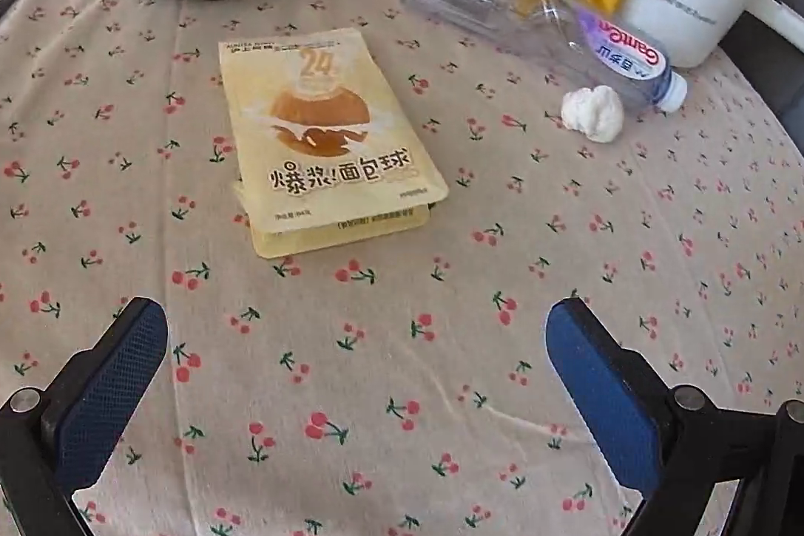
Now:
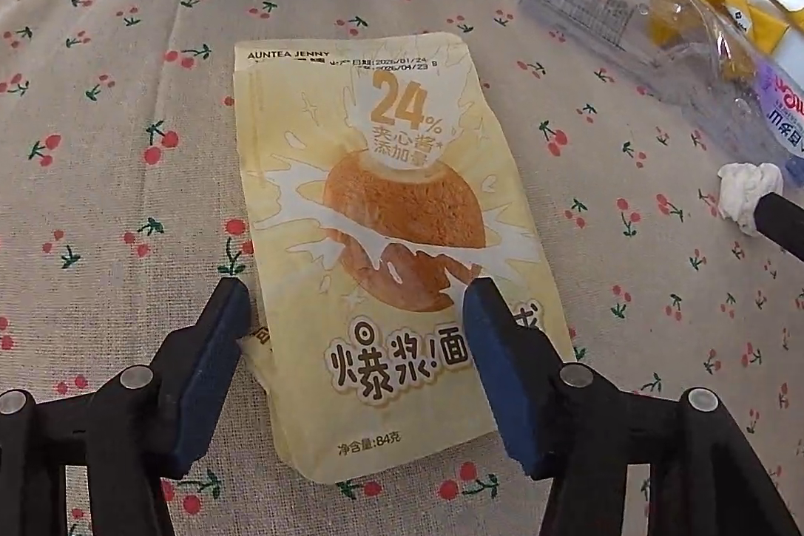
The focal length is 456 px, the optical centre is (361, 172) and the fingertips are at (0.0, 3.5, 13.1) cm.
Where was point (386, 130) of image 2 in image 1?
[308, 78]
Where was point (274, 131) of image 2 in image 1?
[244, 88]
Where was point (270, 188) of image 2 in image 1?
[243, 115]
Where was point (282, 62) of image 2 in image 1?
[247, 52]
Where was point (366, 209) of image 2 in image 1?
[295, 115]
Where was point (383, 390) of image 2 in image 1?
[300, 189]
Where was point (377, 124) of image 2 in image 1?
[303, 76]
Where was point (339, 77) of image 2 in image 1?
[280, 57]
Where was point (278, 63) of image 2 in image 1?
[244, 53]
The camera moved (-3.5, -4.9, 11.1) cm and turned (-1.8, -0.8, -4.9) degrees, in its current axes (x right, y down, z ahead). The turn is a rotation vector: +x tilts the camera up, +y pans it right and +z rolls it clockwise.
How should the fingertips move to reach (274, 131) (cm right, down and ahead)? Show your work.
In image 1: (244, 88)
Lens distortion: small
Corrected for the turn = (244, 88) rotated by (1.8, 0.8, 4.9) degrees = (258, 64)
Shift in y = 64 − 131 = -67 px
Pixels from centre = 64 − 172 = -108 px
Depth = (focal length × move down − pixels from centre × move ahead) / shift = (456 × (-4.9) − (-108) × 11.1) / (-67) = (-2234.4 − (-1198.8)) / (-67) = -1035.6 / (-67) = 15.5 cm
Right of the camera = (x − centre x) × depth / focal length = (274 − 361) × 15.5 / 456 = -3.0 cm
Down from the camera = (y − centre y) × depth / focal length = (131 − 172) × 15.5 / 456 = -1.4 cm
From the fingertips = (right, down, depth) − fingertips = (-3.0, -1.4, 15.5) − (0.0, 3.5, 13.1) = (-3.0, -4.9, 2.4) cm
Is that point where the fingertips would close? no
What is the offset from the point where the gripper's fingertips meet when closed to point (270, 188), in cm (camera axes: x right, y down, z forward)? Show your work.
In image 1: (243, 115)
Lens distortion: small
Corrected for the turn = (243, 115) rotated by (1.8, 0.8, 4.9) degrees = (255, 91)
Shift in y = 91 − 188 = -97 px
Pixels from centre = 91 − 172 = -81 px
Depth = (focal length × move down − pixels from centre × move ahead) / shift = (456 × (-4.9) − (-81) × 11.1) / (-97) = (-2234.4 − (-899.1)) / (-97) = -1335.3 / (-97) = 13.8 cm
Right of the camera = (x − centre x) × depth / focal length = (270 − 361) × 13.8 / 456 = -2.8 cm
Down from the camera = (y − centre y) × depth / focal length = (188 − 172) × 13.8 / 456 = 0.5 cm
From the fingertips = (right, down, depth) − fingertips = (-2.8, 0.5, 13.8) − (0.0, 3.5, 13.1) = (-2.8, -3.0, 0.7) cm
Is that point where the fingertips would close? no
